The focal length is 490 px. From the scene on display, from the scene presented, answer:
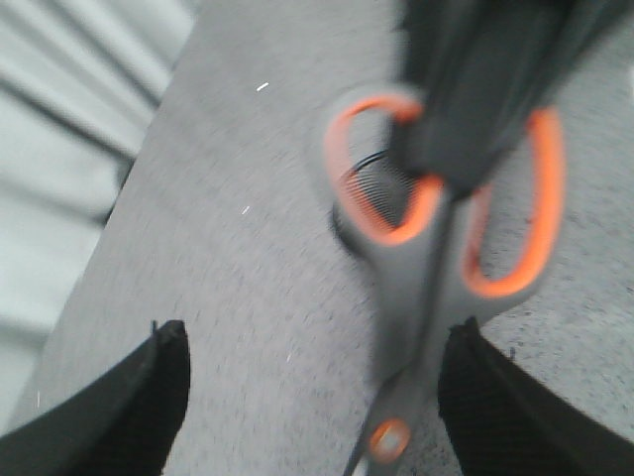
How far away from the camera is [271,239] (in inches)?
18.40

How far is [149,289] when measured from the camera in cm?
49.2

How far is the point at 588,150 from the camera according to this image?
391 mm

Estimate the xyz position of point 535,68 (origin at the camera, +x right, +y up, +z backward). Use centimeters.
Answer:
(6.1, 4.2, -13.8)

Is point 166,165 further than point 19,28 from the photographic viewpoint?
Yes

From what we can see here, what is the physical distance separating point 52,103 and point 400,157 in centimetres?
49.2

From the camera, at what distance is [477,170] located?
14.6 centimetres

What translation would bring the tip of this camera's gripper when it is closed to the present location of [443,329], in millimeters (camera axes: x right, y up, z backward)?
(40, -2, -36)

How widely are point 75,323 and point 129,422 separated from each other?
0.482 m

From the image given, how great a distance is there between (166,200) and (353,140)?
0.724ft

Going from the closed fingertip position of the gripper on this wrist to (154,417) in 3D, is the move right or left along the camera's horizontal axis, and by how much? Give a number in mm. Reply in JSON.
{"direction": "left", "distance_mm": 30}

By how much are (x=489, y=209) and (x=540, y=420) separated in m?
0.341

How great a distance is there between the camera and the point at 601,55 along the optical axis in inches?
16.83

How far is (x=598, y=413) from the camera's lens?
0.304 m

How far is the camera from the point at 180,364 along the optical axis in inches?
4.12

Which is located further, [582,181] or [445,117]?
[582,181]

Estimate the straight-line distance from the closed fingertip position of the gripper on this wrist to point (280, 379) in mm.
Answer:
292

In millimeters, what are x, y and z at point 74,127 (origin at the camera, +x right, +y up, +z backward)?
(-276, 103, -559)

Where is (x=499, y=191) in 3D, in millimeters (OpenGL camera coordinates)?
(149, 22, -402)

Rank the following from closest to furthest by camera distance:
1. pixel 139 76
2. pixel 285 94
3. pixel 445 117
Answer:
pixel 445 117
pixel 285 94
pixel 139 76

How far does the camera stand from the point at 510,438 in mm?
81

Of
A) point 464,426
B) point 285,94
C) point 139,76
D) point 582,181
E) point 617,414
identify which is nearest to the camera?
point 464,426

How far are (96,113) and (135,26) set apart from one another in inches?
5.56

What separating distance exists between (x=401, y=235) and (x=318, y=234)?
29.7 centimetres

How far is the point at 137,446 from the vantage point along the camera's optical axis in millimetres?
84

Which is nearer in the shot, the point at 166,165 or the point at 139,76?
the point at 166,165

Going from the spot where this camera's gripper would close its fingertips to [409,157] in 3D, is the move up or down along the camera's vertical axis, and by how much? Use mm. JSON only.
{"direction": "up", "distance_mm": 53}
